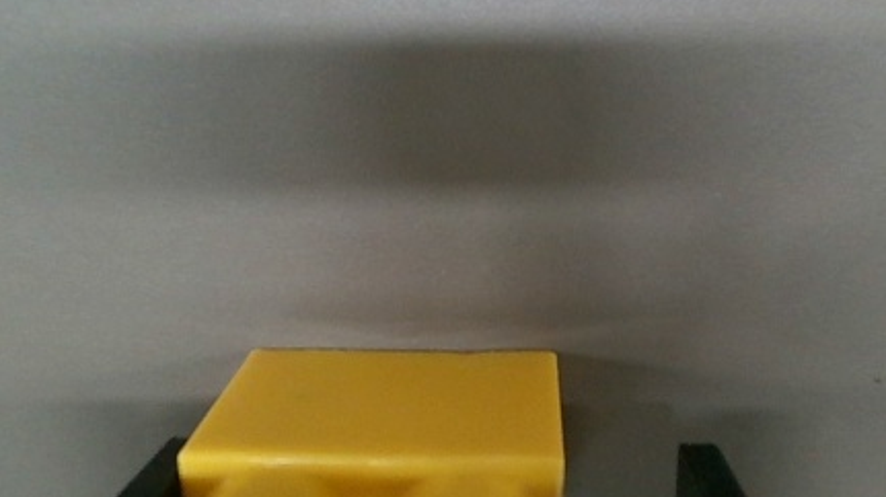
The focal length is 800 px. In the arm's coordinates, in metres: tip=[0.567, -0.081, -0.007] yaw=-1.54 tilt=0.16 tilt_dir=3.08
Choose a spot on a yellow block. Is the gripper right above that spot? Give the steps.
Yellow block: at (383, 487)
Spot straight below the gripper: (448, 452)
Gap right in the picture ≈ -0.007 m
Gap up in the picture ≈ 0.017 m (as if seen from straight overhead; perspective puts the point's pixel below the landing spot)
Picture right, in the arm's axes = (cos(yaw), sin(yaw)) = (cos(-1.54), sin(-1.54)) = (0.031, -1.000)
Picture up, in the arm's axes = (-sin(yaw), cos(yaw)) = (1.000, 0.031)
Move = gap right * picture right + gap up * picture up = -0.007 * (0.031, -1.000) + 0.017 * (1.000, 0.031) = (0.017, 0.008) m
Target = tip + move = (0.567, -0.081) + (0.017, 0.008) = (0.584, -0.073) m
Length of the move = sqrt(0.017^2 + 0.008^2) = 0.019 m
Lined up (within 0.02 m)? 0.019 < 0.02, so yes
